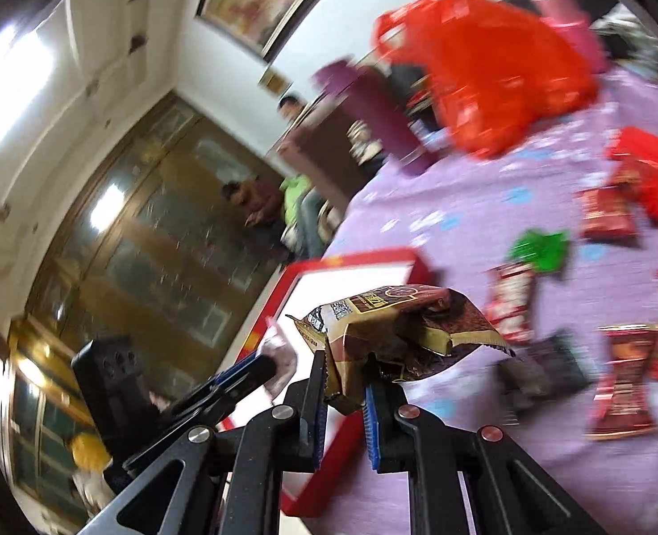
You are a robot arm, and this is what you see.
Less than 0.3 meters from the camera: is that where the brown-and-gold snack packet at pixel (401, 334) is? (yes/no)
Yes.
For the green candy and the spot at pixel (549, 137), whose distance to the camera is larger?
The spot at pixel (549, 137).
